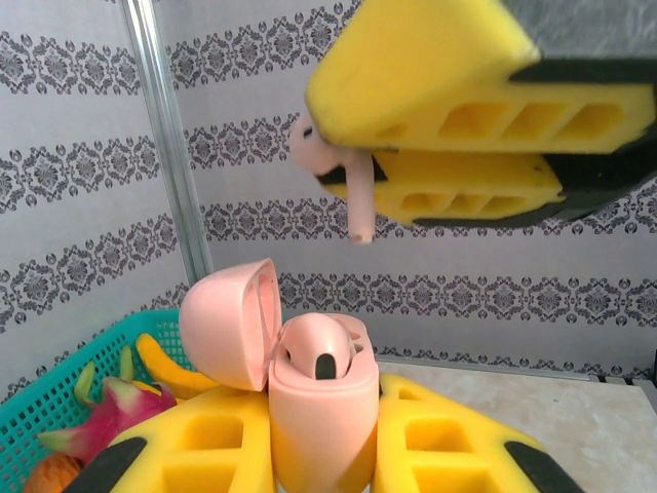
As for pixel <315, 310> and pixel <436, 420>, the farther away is pixel <315, 310>.
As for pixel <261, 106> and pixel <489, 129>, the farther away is pixel <261, 106>.
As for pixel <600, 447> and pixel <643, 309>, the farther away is pixel <643, 309>.
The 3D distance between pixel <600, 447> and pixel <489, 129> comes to 48.1cm.
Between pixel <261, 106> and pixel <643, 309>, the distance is 61.7cm.
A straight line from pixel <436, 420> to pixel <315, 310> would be 66.2cm long.
